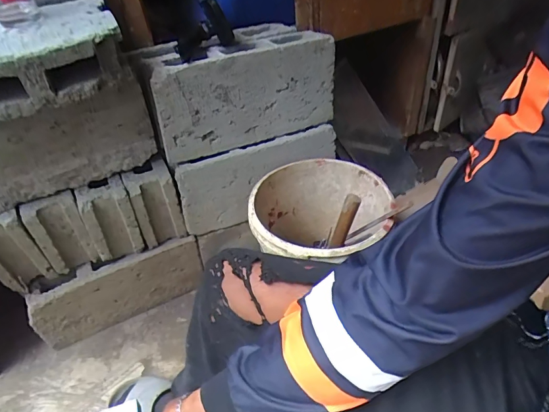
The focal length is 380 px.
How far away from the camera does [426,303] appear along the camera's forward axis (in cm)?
27.5

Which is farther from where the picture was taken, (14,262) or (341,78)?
(341,78)

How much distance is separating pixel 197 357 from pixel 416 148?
4.598 ft

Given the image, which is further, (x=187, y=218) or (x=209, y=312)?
(x=187, y=218)

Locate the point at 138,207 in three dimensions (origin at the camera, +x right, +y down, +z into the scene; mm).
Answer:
(-291, 4, 822)

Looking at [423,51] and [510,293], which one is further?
[423,51]

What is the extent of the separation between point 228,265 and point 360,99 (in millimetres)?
1095

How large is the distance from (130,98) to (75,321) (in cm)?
54.8

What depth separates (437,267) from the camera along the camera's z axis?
0.852 ft

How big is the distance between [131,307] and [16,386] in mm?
291

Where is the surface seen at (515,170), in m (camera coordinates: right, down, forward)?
(0.146, -0.022, 0.231)

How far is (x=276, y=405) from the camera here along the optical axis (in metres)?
0.354

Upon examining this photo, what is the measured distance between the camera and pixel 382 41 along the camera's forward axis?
1.257m

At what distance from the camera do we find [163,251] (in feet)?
3.041

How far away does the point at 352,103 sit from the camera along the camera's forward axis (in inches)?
53.76

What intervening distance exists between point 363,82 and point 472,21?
0.425 m

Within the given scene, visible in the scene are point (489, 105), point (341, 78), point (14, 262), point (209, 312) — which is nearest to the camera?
point (209, 312)

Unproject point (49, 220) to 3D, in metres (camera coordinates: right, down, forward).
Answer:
(-0.462, 0.029, 0.788)

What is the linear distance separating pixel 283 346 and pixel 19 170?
629 millimetres

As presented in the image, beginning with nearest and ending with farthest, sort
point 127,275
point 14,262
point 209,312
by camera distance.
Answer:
1. point 209,312
2. point 14,262
3. point 127,275

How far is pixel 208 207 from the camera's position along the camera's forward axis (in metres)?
0.898

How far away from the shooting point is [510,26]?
55.05 inches

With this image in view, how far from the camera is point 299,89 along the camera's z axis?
872 millimetres
